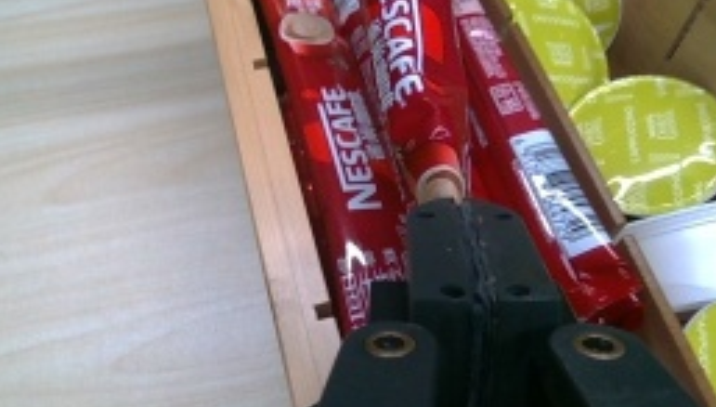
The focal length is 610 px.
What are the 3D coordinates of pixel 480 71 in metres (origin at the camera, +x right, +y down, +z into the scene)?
(0.032, -0.035, 0.157)

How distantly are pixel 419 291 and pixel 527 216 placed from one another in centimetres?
6.4

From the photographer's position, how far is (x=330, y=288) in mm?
136

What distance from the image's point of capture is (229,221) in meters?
0.220

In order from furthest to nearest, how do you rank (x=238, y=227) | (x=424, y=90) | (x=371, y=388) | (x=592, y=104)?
1. (x=238, y=227)
2. (x=592, y=104)
3. (x=424, y=90)
4. (x=371, y=388)

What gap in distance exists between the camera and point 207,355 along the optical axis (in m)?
0.195

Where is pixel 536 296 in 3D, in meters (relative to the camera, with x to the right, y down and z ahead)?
(0.024, 0.013, 0.079)

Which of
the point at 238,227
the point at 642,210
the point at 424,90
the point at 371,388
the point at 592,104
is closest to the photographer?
the point at 371,388

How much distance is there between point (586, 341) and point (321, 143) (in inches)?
3.57

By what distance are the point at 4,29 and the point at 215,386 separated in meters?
0.185

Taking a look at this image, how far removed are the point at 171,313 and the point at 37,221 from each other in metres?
0.062

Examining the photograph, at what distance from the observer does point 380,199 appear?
5.63 inches

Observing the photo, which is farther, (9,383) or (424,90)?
(9,383)

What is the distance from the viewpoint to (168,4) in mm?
277

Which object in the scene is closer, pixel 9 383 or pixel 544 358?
pixel 544 358

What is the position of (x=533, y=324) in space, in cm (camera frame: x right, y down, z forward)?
(2.4, 1.6, 7.9)

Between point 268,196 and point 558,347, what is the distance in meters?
0.083

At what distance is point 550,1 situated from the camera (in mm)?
208

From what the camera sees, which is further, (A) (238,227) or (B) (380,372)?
(A) (238,227)

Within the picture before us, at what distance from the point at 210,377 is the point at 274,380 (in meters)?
0.020

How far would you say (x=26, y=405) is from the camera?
0.188 meters

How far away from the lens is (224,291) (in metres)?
0.207

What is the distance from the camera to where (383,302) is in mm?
90
